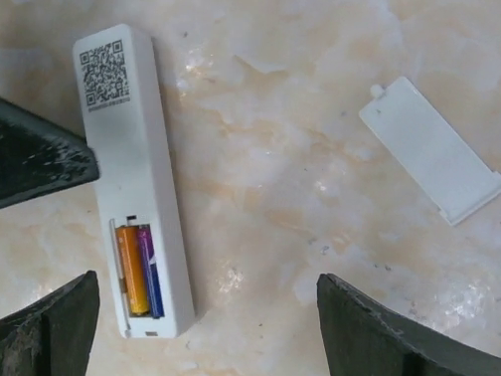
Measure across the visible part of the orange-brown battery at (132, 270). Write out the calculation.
Real size: about 4.4 cm
Opposite edges: (126, 225), (139, 314)
Size in pixels = sqrt((139 - 126)^2 + (314 - 225)^2) = 90 px
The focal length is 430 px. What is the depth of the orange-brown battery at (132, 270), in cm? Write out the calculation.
Distance = focal length * real size / size in pixels = 430 * 4.4 / 90 = 21.0 cm
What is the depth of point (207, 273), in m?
0.219
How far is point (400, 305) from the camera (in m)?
0.190
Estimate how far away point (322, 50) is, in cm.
18.8
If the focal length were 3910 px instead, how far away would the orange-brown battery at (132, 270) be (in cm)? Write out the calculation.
Distance = focal length * real size / size in pixels = 3910 * 4.4 / 90 = 191.2 cm
